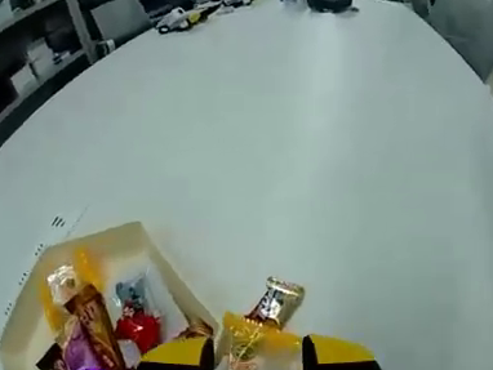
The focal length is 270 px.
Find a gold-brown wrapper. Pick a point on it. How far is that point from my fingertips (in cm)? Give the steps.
Where the fingertips would meet: pixel (250, 323), depth ≈ 12.4 cm
Gold-brown wrapper: pixel (276, 298), depth ≈ 18.1 cm
Ahead = object depth - fingertip depth = 18.1 - 12.4 = 5.7 cm
Right of the fingertips ≈ 1.7 cm
Down from the fingertips ≈ 0.4 cm
Total distance = √(ahead² + right² + down²) = √(5.7² + 1.7² + 0.4²) = 6.0 cm
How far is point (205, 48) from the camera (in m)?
0.563
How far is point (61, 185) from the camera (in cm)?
31.3
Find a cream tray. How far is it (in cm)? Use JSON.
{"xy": [115, 232], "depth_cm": 20.6}
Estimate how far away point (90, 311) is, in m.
0.174
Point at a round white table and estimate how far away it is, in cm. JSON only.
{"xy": [328, 168], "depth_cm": 25.7}
